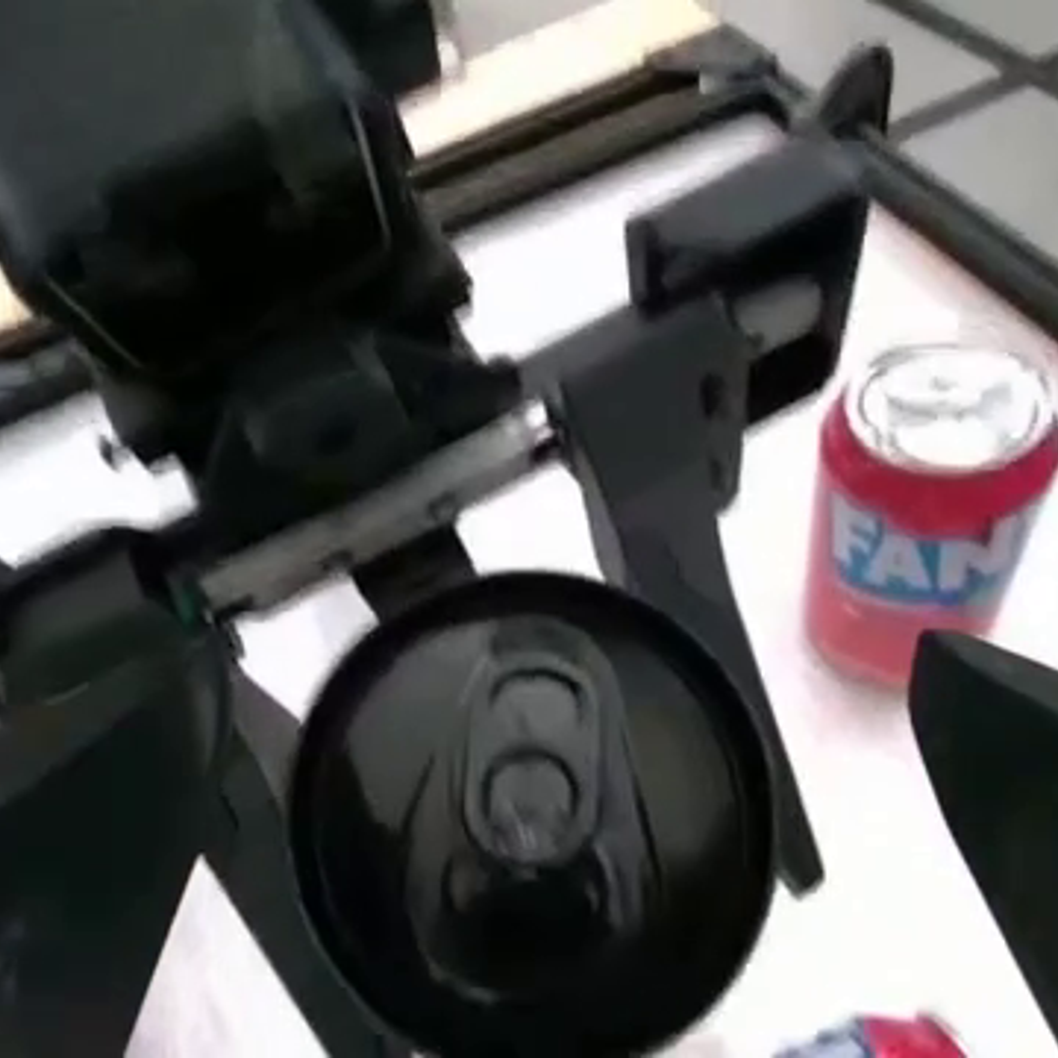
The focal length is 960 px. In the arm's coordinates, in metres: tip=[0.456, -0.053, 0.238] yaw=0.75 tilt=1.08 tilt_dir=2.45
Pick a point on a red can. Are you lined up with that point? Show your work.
Red can: at (941, 430)
Spot straight below the gripper: (580, 712)
Offset right in the image: about 0.092 m
Offset up in the image: about 0.136 m
Image right, in the arm's axes = (cos(yaw), sin(yaw)) = (cos(0.75), sin(0.75)) = (0.732, 0.682)
Image up, in the arm's axes = (-sin(yaw), cos(yaw)) = (-0.682, 0.732)
Move = offset right * image right + offset up * image up = 0.092 * (0.732, 0.682) + 0.136 * (-0.682, 0.732) = (-0.025, 0.162) m
Goal = tip + move = (0.456, -0.053) + (-0.025, 0.162) = (0.431, 0.109) m
Length of the move = sqrt((-0.025)^2 + 0.162^2) = 0.164 m
Lined up (within 0.02 m)? 0.164 >= 0.02, so no
